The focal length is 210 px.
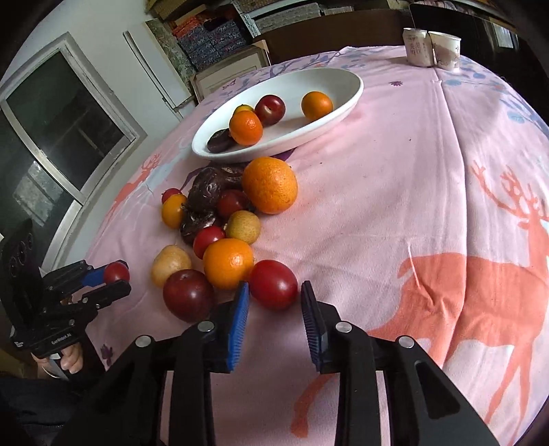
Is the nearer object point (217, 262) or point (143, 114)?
point (217, 262)

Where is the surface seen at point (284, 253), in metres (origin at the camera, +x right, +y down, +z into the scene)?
(0.006, 0.014, 0.151)

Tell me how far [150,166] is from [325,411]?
50.9 cm

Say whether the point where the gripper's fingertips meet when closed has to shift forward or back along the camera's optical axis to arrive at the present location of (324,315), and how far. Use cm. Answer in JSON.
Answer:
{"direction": "back", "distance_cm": 4.2}

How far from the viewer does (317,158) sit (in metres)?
0.194

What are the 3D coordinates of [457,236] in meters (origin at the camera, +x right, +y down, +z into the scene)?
(0.120, 0.002, 0.101)

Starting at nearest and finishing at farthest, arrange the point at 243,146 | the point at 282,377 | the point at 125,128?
the point at 282,377 < the point at 243,146 < the point at 125,128

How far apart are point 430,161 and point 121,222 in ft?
1.483

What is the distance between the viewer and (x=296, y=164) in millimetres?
199

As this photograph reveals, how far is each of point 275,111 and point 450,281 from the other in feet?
0.841

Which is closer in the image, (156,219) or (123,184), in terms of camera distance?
(156,219)

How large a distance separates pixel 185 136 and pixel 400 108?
0.422m

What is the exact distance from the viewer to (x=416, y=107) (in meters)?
0.185

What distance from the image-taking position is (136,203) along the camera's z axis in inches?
12.88

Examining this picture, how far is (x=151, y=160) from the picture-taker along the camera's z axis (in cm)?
42.0

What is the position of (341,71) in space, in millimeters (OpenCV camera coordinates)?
(98, -246, 237)

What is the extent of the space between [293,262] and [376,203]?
0.075 metres

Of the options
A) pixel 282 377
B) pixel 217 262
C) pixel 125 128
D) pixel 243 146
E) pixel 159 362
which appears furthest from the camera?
pixel 125 128

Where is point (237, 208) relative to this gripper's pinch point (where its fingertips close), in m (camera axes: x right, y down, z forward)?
(-0.033, -0.058, 0.043)

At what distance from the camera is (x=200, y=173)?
178 millimetres

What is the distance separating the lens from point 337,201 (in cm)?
15.9

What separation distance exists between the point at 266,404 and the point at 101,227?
1.544 feet

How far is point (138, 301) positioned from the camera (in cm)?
18.4

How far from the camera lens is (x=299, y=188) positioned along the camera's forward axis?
182 millimetres

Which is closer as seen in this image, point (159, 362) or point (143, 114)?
point (159, 362)

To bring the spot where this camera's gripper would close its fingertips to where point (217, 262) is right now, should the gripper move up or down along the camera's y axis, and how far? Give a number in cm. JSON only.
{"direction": "up", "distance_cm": 1.8}

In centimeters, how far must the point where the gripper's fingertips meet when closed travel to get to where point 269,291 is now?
1.5
